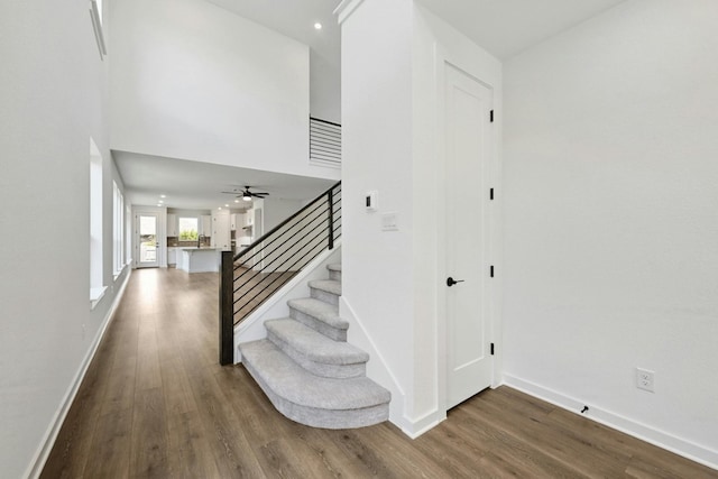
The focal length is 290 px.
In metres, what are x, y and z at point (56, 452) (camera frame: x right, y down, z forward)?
(-1.72, 1.21, 1.64)

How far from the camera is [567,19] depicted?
6.75 feet

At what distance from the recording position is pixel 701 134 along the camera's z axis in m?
1.64

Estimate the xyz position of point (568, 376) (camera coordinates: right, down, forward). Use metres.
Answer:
(1.56, 1.02, 2.15)

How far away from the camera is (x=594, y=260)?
6.67 ft

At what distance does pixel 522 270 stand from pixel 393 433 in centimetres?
162

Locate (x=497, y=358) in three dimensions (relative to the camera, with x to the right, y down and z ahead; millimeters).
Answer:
(1195, 1025, 2486)

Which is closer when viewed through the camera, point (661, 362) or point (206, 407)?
point (661, 362)

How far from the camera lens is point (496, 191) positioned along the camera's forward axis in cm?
249

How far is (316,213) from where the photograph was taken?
8.65 meters

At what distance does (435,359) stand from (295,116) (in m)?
4.99

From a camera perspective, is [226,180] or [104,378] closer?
[104,378]

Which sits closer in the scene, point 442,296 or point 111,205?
point 442,296

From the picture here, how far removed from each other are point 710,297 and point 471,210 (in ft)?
4.56

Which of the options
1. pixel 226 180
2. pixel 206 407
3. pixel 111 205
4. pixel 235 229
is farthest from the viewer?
pixel 235 229

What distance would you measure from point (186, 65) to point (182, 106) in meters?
0.66

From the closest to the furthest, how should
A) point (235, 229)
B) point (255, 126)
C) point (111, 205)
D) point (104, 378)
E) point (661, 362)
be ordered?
1. point (661, 362)
2. point (104, 378)
3. point (111, 205)
4. point (255, 126)
5. point (235, 229)

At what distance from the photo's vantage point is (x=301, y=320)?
2.94m

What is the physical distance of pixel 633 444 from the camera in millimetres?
1760

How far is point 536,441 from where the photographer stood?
1771 mm

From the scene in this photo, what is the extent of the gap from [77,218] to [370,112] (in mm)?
2442

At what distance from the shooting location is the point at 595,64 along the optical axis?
2.02 metres

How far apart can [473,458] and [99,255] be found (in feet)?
13.6
